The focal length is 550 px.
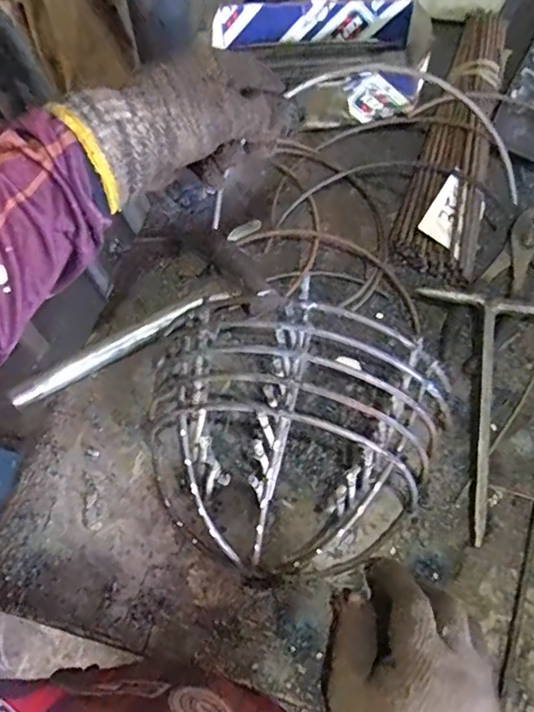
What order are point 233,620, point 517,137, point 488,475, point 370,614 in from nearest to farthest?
point 370,614 → point 233,620 → point 488,475 → point 517,137

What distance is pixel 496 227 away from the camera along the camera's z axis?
57.0cm

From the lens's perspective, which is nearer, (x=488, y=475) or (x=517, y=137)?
(x=488, y=475)

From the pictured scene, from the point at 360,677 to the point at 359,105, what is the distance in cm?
54.2

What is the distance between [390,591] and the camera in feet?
1.228

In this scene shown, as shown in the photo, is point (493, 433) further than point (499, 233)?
No

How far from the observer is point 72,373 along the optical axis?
18.91 inches

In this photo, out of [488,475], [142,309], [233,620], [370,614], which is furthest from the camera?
[142,309]

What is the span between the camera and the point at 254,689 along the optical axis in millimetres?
383

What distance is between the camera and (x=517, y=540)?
1.420ft

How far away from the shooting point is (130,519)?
1.446ft

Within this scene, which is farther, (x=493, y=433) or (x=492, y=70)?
(x=492, y=70)

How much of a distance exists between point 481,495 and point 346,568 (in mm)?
121

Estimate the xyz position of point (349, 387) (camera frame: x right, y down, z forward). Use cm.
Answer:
(7.4, 2.8, 49.5)

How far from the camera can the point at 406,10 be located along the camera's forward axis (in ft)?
2.106

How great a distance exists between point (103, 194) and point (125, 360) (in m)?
0.187

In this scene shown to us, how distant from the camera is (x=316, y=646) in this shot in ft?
1.303

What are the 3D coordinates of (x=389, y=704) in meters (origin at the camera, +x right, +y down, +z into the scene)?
(0.073, 0.207, 0.330)

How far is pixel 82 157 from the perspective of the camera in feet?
1.045

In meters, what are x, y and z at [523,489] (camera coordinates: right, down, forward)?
(0.208, 0.109, 0.452)

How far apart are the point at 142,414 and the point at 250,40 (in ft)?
1.582

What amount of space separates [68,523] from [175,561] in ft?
0.297

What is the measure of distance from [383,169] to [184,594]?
1.540ft
